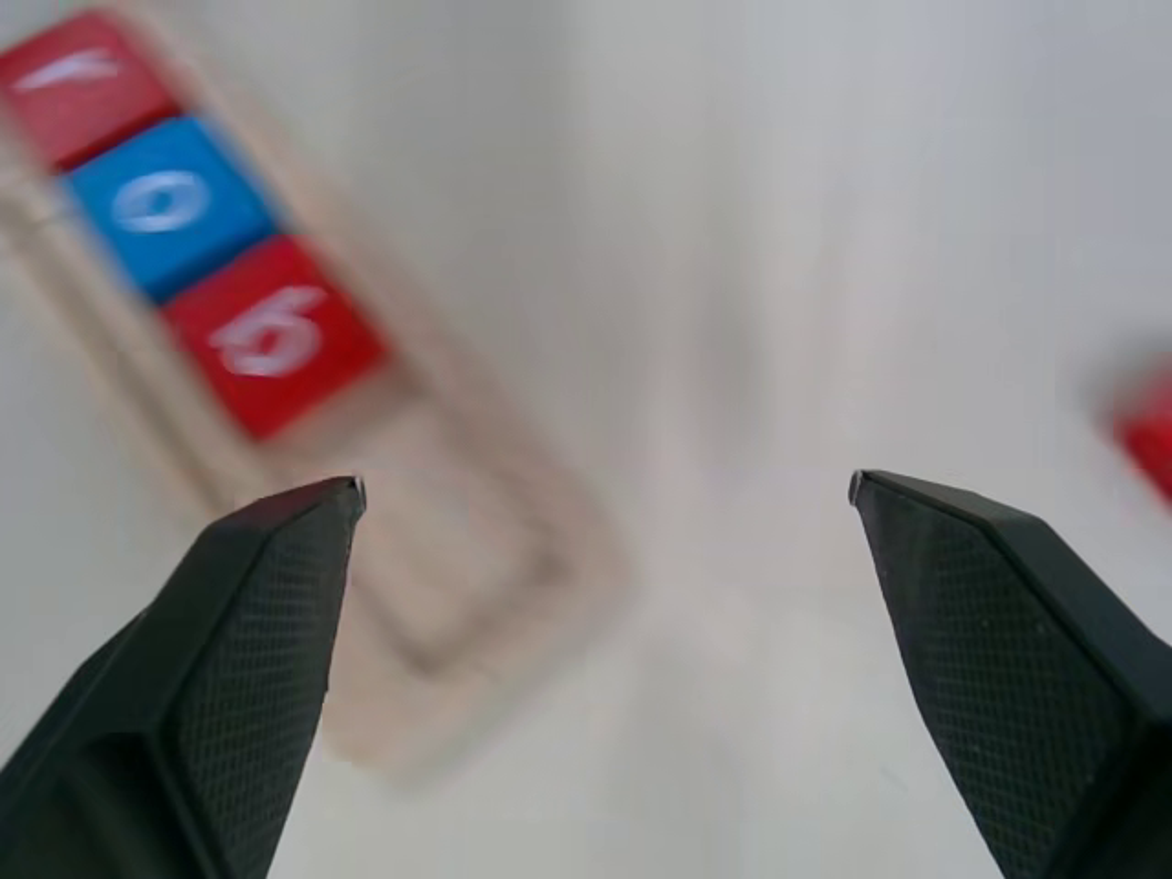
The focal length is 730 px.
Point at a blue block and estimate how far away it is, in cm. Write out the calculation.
Position in the image: (165, 196)
Opposite edges: (108, 244), (231, 164)
Apparent span = √((231 − 108)² + (244 − 164)²) = 147 px
True span ≈ 2.9 cm
Distance = focal length × true span / apparent span = 730 × 2.9 / 147 = 14.4 cm
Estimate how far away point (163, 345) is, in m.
0.139
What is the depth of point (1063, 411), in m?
0.151
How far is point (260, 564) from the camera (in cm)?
7.0
